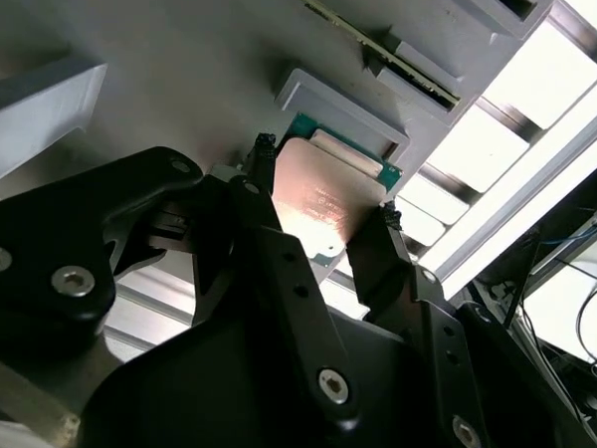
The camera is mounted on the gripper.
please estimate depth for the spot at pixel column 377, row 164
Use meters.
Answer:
0.141 m
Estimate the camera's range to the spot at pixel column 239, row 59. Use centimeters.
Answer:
16.0 cm
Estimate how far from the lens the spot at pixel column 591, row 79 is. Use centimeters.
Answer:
17.1 cm
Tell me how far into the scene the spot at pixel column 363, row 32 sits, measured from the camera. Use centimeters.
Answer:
15.3 cm
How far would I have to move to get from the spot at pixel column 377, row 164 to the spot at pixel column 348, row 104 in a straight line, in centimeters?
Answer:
3.3 cm
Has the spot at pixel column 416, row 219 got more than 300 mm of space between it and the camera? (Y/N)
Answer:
N
